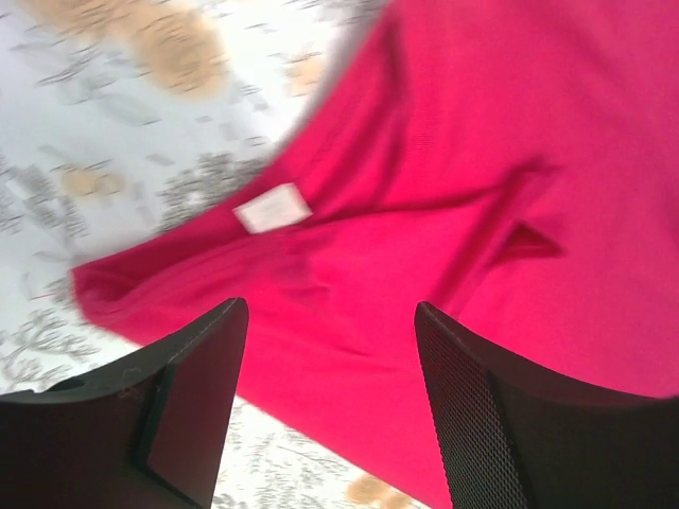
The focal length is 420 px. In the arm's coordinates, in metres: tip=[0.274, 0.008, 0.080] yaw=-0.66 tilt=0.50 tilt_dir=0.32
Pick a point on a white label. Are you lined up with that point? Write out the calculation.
White label: at (281, 207)
Going straight down, the gripper lands at: (289, 235)
Offset right in the picture ~ -0.003 m
Offset up in the picture ~ 0.014 m
Picture right, in the arm's axes = (cos(yaw), sin(yaw)) = (cos(-0.66), sin(-0.66)) = (0.790, -0.613)
Picture up, in the arm's axes = (-sin(yaw), cos(yaw)) = (0.613, 0.790)
Move = offset right * picture right + offset up * picture up = -0.003 * (0.790, -0.613) + 0.014 * (0.613, 0.790) = (0.006, 0.013) m
New position = tip + move = (0.274, 0.008) + (0.006, 0.013) = (0.280, 0.021) m
Length of the move = sqrt(0.006**2 + 0.013**2) = 0.014 m
Lined up (within 0.02 m)? 0.014 < 0.02, so yes
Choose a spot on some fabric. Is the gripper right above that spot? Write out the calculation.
Fabric: at (480, 172)
Going straight down, the gripper lands at: (289, 235)
Offset right in the picture ~ 0.102 m
Offset up in the picture ~ 0.026 m
Picture right, in the arm's axes = (cos(yaw), sin(yaw)) = (cos(-0.66), sin(-0.66)) = (0.790, -0.613)
Picture up, in the arm's axes = (-sin(yaw), cos(yaw)) = (0.613, 0.790)
Move = offset right * picture right + offset up * picture up = 0.102 * (0.790, -0.613) + 0.026 * (0.613, 0.790) = (0.097, -0.042) m
New position = tip + move = (0.274, 0.008) + (0.097, -0.042) = (0.371, -0.034) m
Length of the move = sqrt(0.097**2 + (-0.042)**2) = 0.106 m
Lined up (within 0.02 m)? 0.106 >= 0.02, so no
